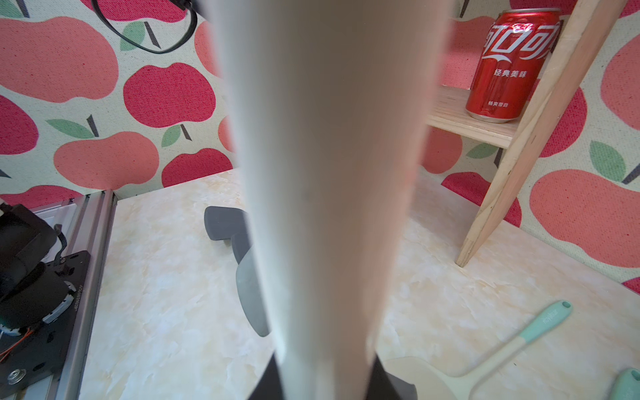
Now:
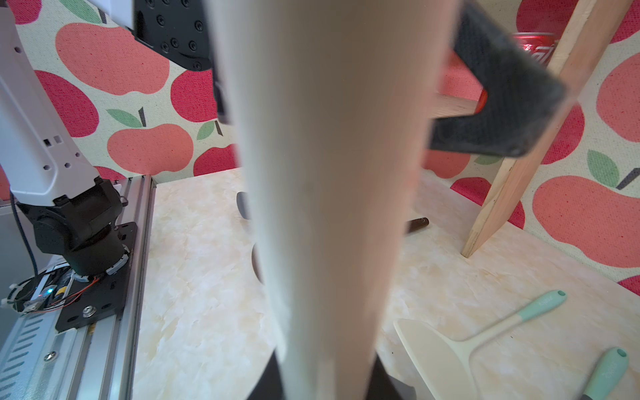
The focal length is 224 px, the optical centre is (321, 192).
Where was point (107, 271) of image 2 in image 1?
[44, 319]
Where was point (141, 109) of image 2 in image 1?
[90, 117]
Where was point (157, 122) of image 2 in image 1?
[111, 131]
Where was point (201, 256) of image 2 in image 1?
[162, 288]
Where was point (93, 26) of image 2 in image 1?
[12, 21]
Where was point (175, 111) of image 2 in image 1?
[132, 117]
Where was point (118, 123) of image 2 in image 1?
[63, 135]
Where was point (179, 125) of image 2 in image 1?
[139, 132]
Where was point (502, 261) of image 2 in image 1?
[500, 269]
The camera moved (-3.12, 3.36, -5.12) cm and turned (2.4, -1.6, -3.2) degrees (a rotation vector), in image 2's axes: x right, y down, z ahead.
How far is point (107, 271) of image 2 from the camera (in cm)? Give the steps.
Same point in image 1: (44, 319)
Lens distortion: small, but non-square pixels can throw off triangulation
Depth ≈ 35.4 cm
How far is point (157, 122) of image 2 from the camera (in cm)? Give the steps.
Same point in image 1: (111, 131)
Lens distortion: small
Without the rotation = (111, 131) rotated by (-2.4, 1.6, 3.2) degrees = (128, 131)
Shift in x = 128 - 157 = -29 px
Pixels from centre = 128 - 321 = -193 px
Depth = (focal length × move right - pixels from centre × move ahead) / shift = (224 × (-3.12) - (-193) × (-5.12)) / (-29) = (-698.88 - 988.16) / (-29) = -1687.04 / (-29) = 58.2 cm
